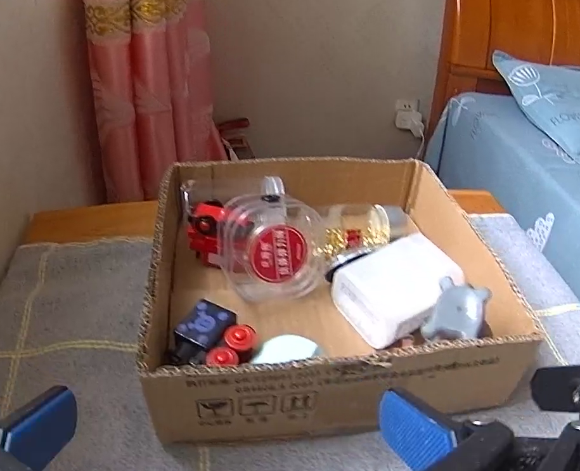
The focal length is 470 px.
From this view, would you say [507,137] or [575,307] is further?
[507,137]

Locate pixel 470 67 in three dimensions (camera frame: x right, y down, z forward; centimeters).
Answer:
(54.2, -50.2, 127.6)

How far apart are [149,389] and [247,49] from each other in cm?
128.7

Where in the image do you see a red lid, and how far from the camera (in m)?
(271, 249), 0.345 m

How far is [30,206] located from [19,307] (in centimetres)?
17.4

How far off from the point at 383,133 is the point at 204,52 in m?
0.74

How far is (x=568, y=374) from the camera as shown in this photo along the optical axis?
0.508 feet

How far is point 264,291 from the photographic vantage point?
368 mm

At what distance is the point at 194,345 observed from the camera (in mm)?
296

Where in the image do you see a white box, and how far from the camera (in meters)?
(398, 290), 0.332 meters

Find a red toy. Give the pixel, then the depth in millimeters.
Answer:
[206, 228], 391 millimeters

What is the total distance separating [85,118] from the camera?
2.427ft

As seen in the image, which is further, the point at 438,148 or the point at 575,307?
the point at 438,148

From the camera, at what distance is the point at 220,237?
358 millimetres

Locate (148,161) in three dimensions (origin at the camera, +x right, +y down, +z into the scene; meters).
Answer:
(-0.235, -0.128, 0.768)

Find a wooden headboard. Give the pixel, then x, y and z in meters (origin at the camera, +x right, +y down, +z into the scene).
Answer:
(570, 0), at (0.944, -0.787, 1.219)

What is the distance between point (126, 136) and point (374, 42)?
96.8 centimetres

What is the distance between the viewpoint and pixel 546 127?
1.10m

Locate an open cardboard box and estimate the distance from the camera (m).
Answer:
[322,393], 0.261 m

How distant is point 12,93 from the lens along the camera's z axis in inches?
17.13

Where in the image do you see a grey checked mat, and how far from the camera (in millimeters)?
(57,310), 361 millimeters

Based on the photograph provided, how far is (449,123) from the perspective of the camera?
132.6cm

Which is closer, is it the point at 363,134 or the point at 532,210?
the point at 532,210
